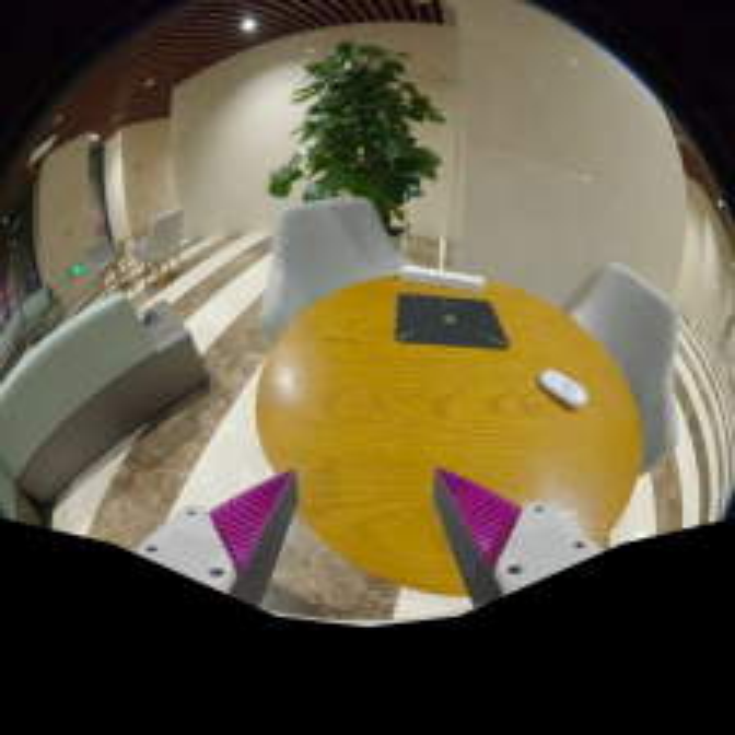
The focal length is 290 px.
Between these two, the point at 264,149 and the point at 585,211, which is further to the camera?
the point at 264,149

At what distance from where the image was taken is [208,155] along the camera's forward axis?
309.6 cm

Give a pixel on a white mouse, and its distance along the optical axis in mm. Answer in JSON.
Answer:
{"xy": [566, 388], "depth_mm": 432}

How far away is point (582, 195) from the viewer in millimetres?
765

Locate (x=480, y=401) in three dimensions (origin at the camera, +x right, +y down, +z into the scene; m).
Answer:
(0.187, 0.059, 0.450)

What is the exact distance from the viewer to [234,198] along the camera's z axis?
362.2 centimetres

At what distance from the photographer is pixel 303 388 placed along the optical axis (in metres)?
0.477

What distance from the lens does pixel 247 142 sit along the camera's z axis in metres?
2.936

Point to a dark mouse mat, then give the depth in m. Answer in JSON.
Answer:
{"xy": [451, 319], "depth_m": 0.628}

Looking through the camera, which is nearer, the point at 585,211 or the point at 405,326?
the point at 405,326

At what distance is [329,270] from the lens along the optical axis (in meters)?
1.279

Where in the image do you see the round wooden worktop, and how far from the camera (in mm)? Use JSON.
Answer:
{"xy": [411, 411], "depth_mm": 439}

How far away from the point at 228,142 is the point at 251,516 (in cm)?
496.5

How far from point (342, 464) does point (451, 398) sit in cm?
20.6

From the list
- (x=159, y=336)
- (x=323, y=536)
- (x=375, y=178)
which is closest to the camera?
(x=323, y=536)

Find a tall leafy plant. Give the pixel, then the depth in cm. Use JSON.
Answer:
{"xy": [362, 126], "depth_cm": 119.0}

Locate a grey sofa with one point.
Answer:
[93, 388]

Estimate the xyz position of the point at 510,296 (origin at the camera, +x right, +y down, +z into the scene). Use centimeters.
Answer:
(40.2, -19.7, 72.5)

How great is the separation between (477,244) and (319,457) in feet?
3.552

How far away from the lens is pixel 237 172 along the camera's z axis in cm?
330.1

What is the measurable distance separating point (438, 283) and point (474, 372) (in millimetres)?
346

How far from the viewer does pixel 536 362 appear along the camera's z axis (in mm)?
520
